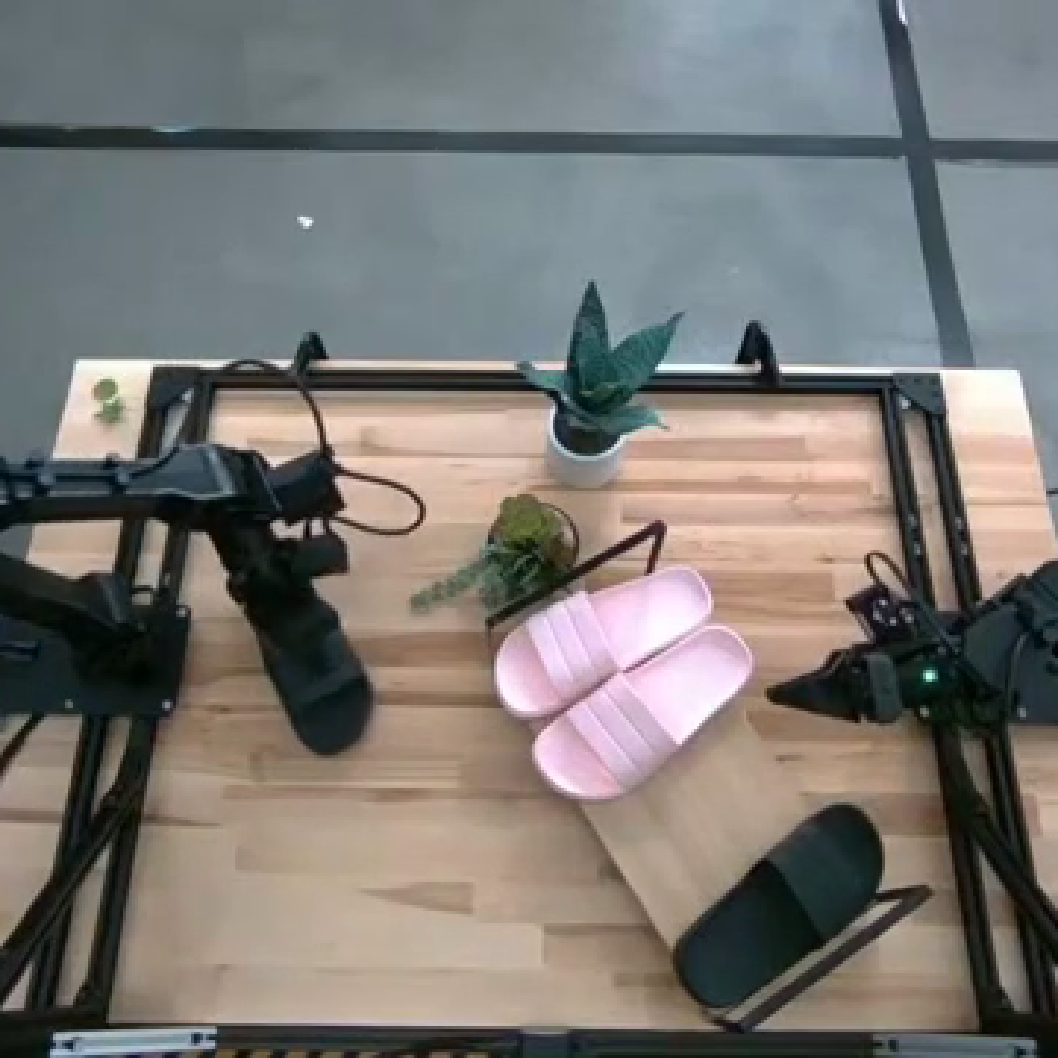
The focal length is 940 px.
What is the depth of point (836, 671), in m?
0.803
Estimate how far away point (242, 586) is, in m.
0.920
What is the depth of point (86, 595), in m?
0.898
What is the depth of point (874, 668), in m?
0.747
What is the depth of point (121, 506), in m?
0.777
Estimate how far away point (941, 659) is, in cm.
80.2
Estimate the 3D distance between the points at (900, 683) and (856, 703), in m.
0.051
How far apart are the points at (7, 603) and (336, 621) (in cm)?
28.1
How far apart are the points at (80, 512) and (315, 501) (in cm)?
22.1
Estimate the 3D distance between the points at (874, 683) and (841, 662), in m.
0.055
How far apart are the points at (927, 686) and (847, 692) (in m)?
0.067
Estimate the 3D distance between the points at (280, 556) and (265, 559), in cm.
1.7
